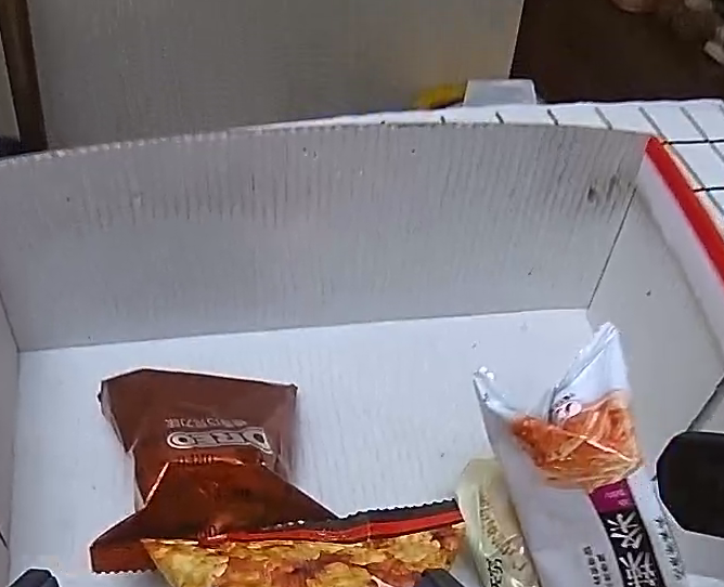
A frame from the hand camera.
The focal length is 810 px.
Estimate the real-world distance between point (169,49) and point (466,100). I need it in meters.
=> 0.467 meters or so.
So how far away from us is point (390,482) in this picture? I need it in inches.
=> Depth: 12.4 inches.
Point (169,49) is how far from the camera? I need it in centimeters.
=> The camera is 110.1 centimeters from point (169,49).
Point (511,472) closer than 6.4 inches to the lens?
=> no
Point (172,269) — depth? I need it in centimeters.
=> Roughly 32.2 centimeters.
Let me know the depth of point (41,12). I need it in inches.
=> About 38.7 inches.
